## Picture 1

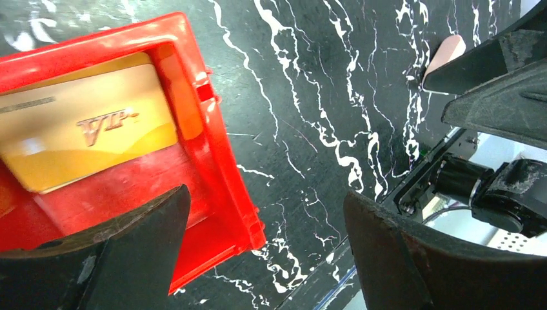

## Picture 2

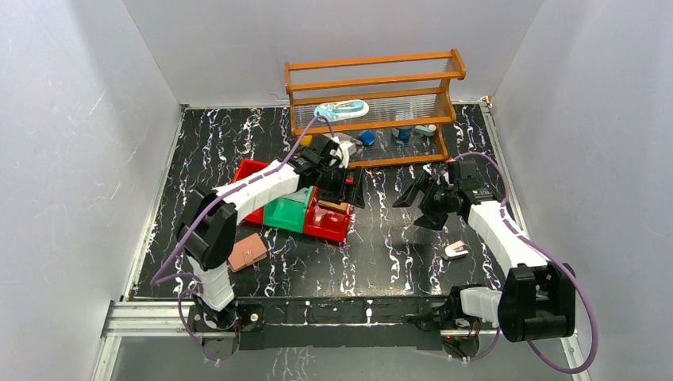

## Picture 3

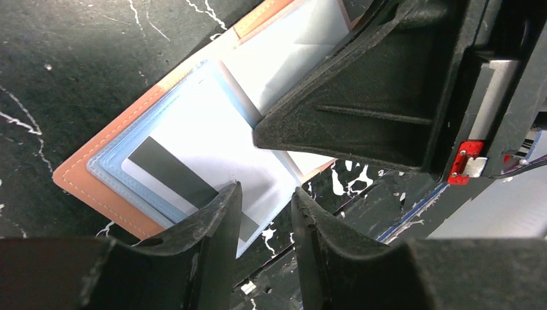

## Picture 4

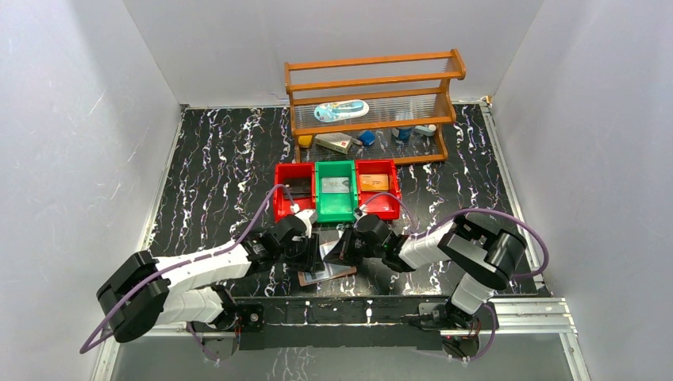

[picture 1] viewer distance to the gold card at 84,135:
160 mm
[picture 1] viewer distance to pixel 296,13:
226 mm
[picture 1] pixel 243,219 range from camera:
166 mm
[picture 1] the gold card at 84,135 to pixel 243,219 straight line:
105 mm
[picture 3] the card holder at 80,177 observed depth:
119 mm
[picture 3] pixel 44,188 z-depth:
118 mm
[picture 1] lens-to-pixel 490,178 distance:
377 mm
